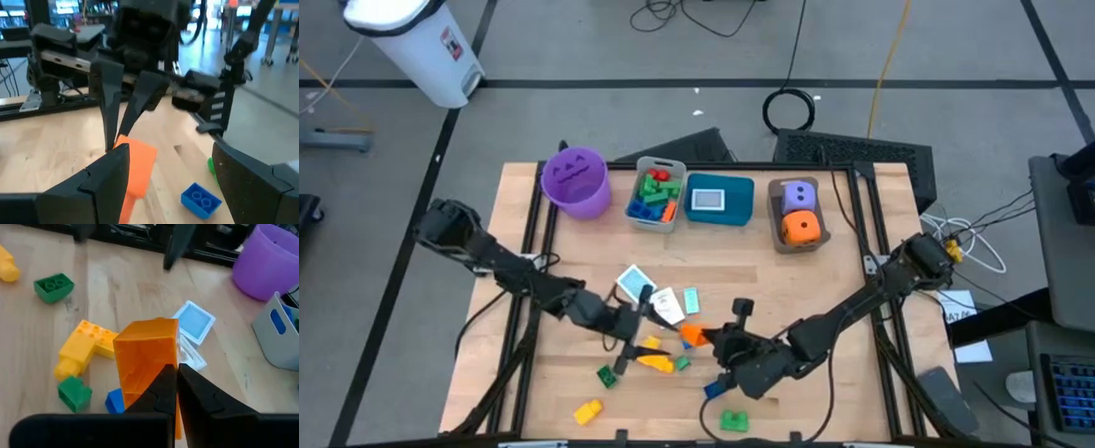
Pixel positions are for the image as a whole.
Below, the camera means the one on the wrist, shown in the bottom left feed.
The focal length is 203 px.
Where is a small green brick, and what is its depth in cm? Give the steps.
Pixel: (74, 392)
Edges: (63, 380), (87, 406)
Span in pixels = √((87 - 63)² + (406 - 380)²) = 35 px
Physical span ≈ 3.8 cm
Depth = focal length × physical span / span in pixels = 203 × 3.8 / 35 = 22.0 cm
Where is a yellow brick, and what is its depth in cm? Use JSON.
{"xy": [85, 345], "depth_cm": 24.7}
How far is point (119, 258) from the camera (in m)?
0.434
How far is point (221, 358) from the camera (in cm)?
35.4
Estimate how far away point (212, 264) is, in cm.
57.0
